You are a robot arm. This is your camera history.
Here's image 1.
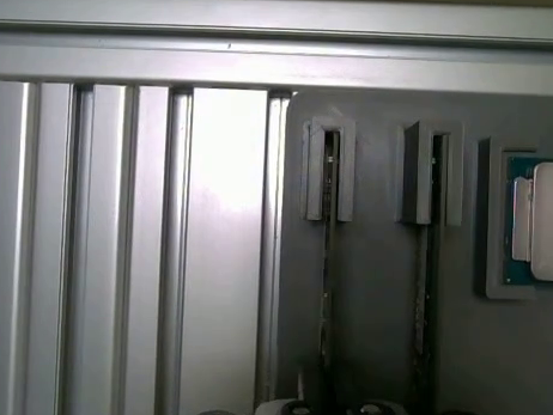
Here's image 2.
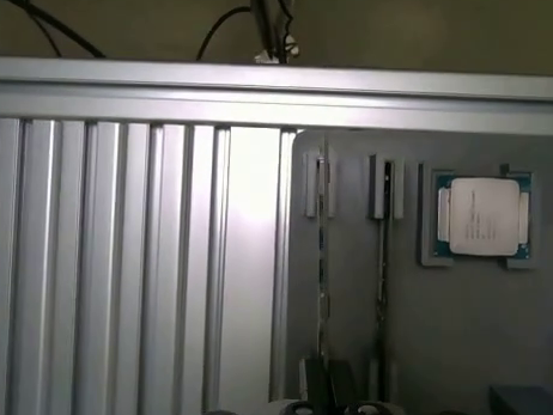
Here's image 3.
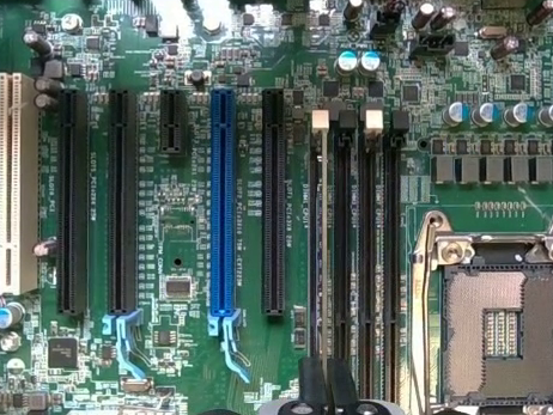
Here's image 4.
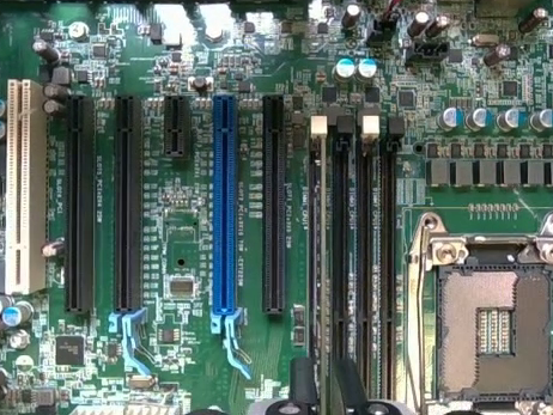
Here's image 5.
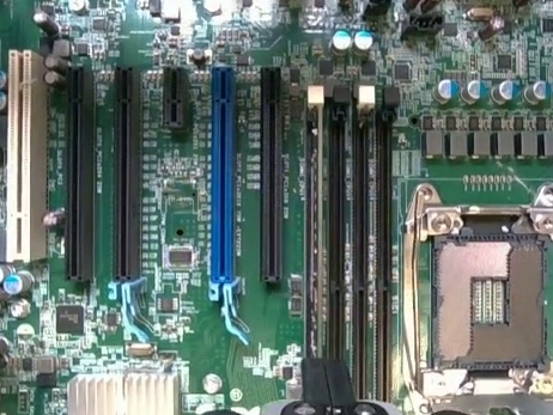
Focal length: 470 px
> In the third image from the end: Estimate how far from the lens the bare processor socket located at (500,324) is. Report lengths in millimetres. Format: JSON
{"answer_mm": 196}
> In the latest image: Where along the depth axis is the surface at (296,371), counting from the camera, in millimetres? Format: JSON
{"answer_mm": 207}
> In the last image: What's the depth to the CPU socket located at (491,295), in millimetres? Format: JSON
{"answer_mm": 206}
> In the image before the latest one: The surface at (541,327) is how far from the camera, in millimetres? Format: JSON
{"answer_mm": 202}
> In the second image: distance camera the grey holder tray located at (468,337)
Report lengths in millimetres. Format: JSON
{"answer_mm": 263}
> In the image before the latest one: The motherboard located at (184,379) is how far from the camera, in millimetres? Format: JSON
{"answer_mm": 204}
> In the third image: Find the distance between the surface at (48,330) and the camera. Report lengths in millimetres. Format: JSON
{"answer_mm": 197}
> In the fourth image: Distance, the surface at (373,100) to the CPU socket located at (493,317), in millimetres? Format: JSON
{"answer_mm": 108}
